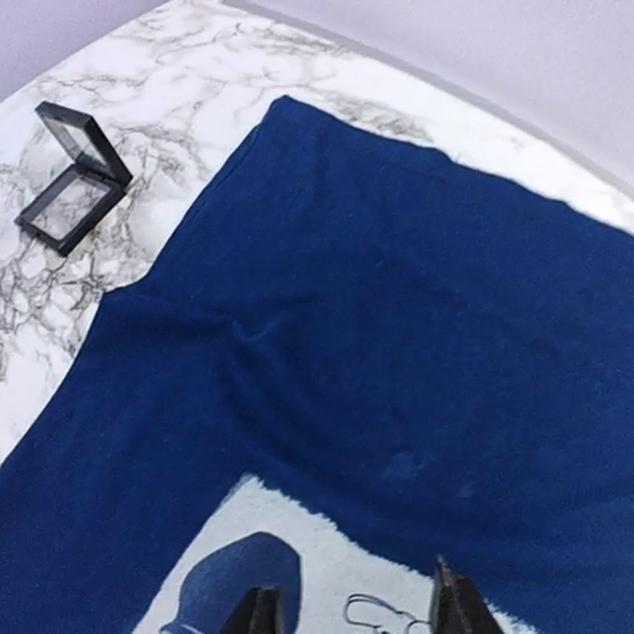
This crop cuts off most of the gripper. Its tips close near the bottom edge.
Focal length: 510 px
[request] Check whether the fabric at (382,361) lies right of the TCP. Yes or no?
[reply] Yes
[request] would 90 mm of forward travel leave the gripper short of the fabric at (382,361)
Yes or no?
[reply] Yes
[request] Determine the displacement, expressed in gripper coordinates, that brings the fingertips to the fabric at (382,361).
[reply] 21 mm right / 35 mm down / 178 mm forward
